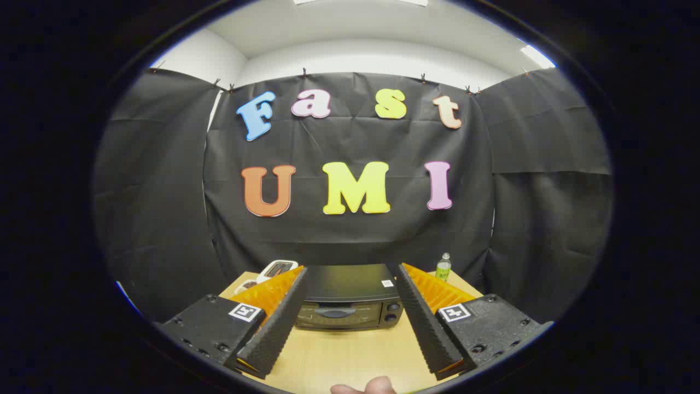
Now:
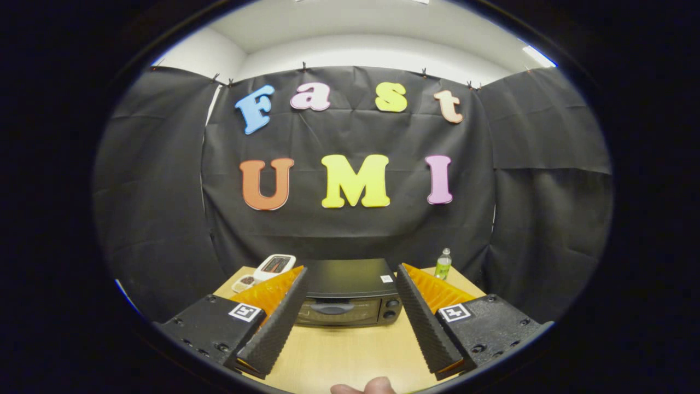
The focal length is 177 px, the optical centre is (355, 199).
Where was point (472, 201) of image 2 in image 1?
[471, 206]
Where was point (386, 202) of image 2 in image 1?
[386, 209]
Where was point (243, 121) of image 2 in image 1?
[244, 128]
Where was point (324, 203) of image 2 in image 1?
[325, 210]
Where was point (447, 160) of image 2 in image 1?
[446, 166]
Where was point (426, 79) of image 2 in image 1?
[425, 84]
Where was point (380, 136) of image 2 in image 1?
[380, 143]
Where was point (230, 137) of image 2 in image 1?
[232, 143]
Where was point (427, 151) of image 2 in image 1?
[427, 157]
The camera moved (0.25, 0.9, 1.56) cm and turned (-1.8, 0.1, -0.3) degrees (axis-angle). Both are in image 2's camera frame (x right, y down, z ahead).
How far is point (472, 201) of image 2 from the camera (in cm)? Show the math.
Match in image 1: (471, 206)
Lens distortion: too large to triangulate
Depth ≈ 87.8 cm
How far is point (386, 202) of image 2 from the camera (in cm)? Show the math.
Match in image 1: (386, 209)
Lens distortion: small
Without the rotation = (386, 209) rotated by (1.8, -0.1, 0.3) degrees = (386, 204)
Parallax in y = 204 - 202 = 2 px, too small to triangulate
Depth ≈ 86.2 cm
